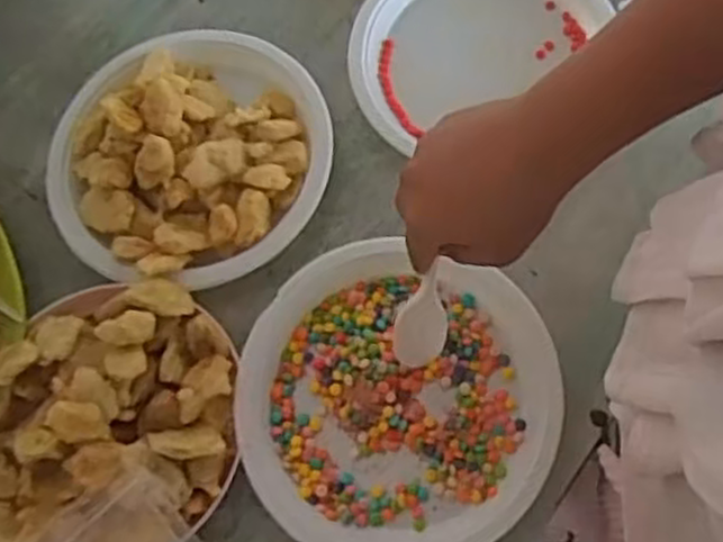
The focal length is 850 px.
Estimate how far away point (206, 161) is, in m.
0.605
